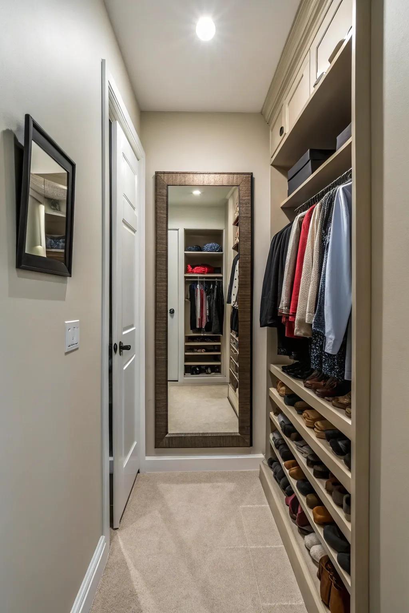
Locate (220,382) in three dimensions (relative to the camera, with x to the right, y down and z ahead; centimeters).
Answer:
(12, 58, 241)

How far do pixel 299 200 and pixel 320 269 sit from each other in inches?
36.7

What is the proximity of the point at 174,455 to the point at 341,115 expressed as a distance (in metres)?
2.40

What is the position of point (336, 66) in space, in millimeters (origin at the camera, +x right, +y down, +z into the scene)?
(509, -928, 1213)

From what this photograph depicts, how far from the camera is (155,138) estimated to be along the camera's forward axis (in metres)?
2.34

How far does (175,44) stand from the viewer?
174cm

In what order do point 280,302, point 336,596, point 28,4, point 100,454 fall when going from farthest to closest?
point 280,302 → point 100,454 → point 336,596 → point 28,4

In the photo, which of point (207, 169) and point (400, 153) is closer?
point (400, 153)

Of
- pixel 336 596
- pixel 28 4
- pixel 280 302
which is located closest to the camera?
pixel 28 4

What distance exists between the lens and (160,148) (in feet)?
7.66

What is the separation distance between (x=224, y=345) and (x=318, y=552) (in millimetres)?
1336

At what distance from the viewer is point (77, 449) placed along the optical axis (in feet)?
3.90

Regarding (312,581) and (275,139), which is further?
(275,139)

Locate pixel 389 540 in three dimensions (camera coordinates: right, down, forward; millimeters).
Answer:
(529, 672, 898)

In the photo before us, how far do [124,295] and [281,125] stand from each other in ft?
4.86

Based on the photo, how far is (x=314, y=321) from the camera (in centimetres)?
123

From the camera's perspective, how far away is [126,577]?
4.69 feet

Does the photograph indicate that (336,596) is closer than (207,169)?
Yes

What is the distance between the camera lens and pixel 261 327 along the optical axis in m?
2.25

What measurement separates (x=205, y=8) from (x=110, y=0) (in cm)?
45

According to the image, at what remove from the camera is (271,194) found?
7.55 feet

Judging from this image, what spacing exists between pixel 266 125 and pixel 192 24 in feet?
2.98

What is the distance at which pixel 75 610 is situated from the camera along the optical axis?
1146mm
